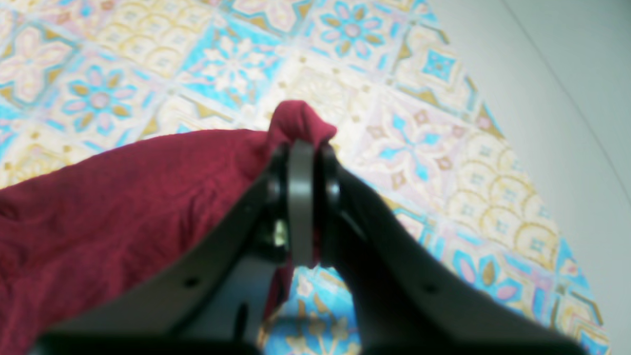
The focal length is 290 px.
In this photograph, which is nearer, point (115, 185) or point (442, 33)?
point (115, 185)

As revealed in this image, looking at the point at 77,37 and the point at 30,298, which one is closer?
the point at 30,298

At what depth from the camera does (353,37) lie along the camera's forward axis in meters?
0.282

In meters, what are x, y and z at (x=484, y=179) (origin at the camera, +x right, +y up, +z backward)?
(0.140, -0.002, -0.243)

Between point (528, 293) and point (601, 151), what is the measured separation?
0.146 metres

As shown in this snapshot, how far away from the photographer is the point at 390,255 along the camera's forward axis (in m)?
0.066

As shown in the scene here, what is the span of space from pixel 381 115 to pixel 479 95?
95 mm

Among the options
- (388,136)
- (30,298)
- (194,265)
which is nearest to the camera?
(194,265)

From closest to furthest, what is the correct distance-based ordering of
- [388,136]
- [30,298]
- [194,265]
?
[194,265] → [30,298] → [388,136]

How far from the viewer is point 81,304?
17.4cm

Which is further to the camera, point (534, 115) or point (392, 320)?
point (534, 115)

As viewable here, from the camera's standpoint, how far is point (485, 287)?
21.7 centimetres

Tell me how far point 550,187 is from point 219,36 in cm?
32.5

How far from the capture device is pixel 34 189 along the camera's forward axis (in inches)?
7.38

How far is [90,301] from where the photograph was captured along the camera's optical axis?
175mm

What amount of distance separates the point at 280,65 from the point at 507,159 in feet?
0.713

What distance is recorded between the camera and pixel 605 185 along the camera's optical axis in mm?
245

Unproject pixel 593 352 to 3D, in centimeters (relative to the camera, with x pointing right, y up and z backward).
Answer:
(19.9, -12.5, -20.6)

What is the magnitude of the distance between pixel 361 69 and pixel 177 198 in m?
0.195

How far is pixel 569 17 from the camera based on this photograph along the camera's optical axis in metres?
0.301

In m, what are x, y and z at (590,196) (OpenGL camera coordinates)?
(0.227, -0.016, -0.242)

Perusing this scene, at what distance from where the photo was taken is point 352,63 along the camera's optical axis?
0.274 meters

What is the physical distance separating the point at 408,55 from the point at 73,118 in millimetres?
308
